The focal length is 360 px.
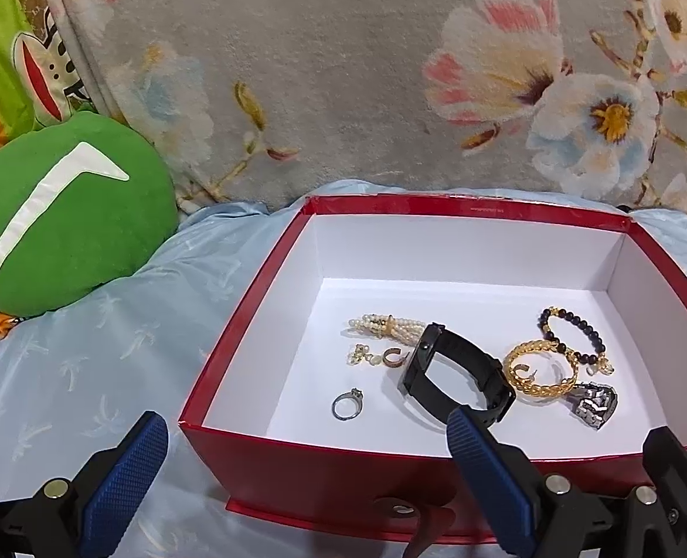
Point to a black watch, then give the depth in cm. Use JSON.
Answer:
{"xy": [457, 381], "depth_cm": 24.5}

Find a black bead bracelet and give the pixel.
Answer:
(571,332)

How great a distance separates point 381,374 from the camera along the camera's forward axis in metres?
0.26

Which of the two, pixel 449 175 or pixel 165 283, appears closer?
pixel 165 283

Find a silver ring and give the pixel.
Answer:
[347,405]

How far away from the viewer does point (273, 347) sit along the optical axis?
0.777 feet

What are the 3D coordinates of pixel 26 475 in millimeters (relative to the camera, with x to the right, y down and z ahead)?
(-249, 154, 170)

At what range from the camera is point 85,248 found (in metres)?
0.39

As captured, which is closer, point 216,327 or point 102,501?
point 102,501

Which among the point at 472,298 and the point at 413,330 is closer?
the point at 413,330

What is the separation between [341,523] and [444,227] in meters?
0.25

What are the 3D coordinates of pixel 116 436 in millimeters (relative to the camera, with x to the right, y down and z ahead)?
(-170, 117, 213)

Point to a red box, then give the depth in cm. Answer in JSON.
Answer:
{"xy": [422, 469], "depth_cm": 11.4}

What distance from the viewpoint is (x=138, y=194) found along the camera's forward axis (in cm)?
44.2

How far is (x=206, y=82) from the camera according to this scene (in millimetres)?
388

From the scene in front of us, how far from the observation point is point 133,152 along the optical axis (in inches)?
17.47

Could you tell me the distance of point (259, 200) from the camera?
513 mm

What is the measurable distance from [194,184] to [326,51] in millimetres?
284

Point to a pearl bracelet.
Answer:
[384, 326]

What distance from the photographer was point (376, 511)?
14.2 cm

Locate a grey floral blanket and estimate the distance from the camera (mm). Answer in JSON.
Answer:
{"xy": [393, 56], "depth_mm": 353}

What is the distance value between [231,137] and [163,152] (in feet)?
0.41

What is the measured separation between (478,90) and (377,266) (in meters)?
0.25
